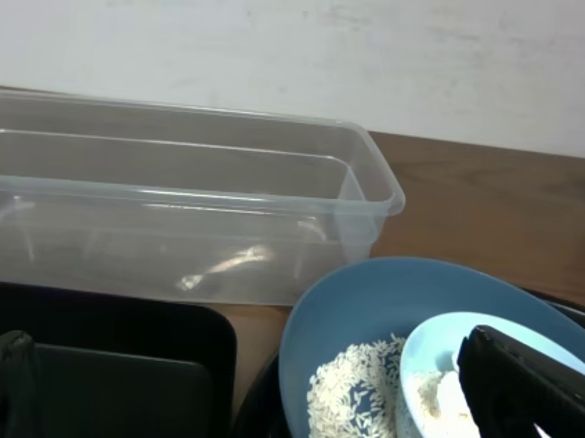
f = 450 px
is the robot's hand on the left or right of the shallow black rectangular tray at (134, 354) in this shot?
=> right
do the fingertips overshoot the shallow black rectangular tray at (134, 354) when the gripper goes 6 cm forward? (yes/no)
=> no
